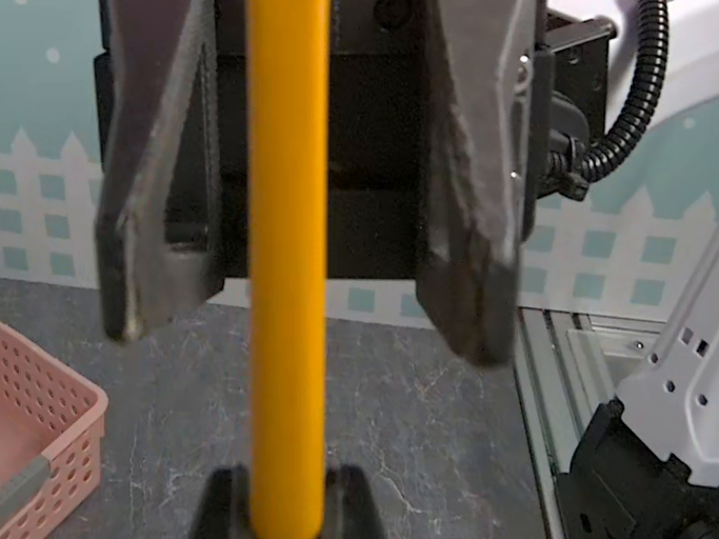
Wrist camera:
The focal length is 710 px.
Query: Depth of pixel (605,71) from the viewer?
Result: Seen from the camera, pixel (605,71) lies at a depth of 0.278 meters.
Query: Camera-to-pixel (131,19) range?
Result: Pixel (131,19) lies at roughly 0.112 meters from the camera.
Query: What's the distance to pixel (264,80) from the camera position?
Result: Seen from the camera, pixel (264,80) lies at a depth of 0.066 meters.
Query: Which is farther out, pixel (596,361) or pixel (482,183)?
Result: Comparing how far pixel (596,361) and pixel (482,183) are from the camera, the farther is pixel (596,361).
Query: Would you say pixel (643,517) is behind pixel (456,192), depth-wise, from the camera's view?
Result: Yes
